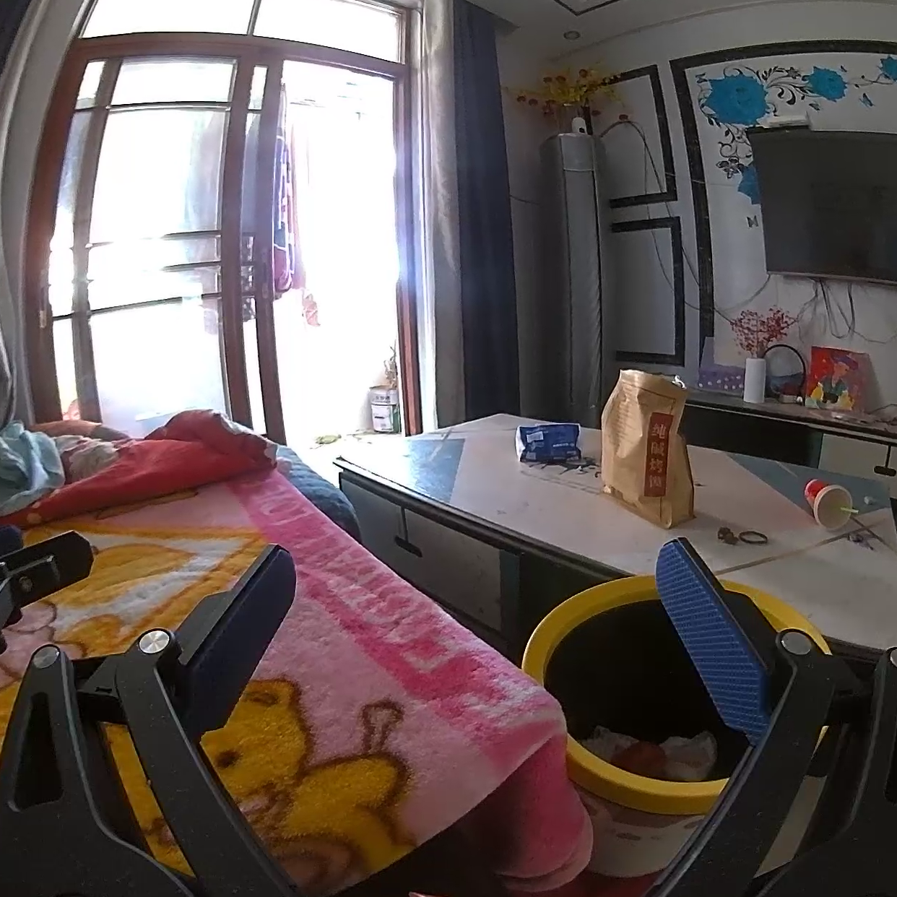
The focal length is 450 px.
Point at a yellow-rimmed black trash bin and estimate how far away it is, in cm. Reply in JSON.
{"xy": [547, 642], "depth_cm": 34.7}
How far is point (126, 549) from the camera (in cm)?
36.9
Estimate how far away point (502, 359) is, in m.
2.173
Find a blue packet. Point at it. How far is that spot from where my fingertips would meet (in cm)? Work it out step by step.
Where the fingertips would meet: at (474, 552), depth ≈ 12.9 cm
Blue packet: at (548, 441), depth ≈ 109.6 cm
Forward = object depth - fingertip depth = 109.6 - 12.9 = 96.7 cm
Right of the fingertips ≈ 19.2 cm
Down from the fingertips ≈ -0.7 cm
Distance = √(forward² + right² + down²) = √(96.7² + 19.2² + (-0.7)²) = 98.6 cm
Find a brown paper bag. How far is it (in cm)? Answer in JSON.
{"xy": [648, 447], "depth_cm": 69.7}
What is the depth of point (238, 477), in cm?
61.2
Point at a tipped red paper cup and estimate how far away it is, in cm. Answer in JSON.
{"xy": [828, 505], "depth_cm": 59.5}
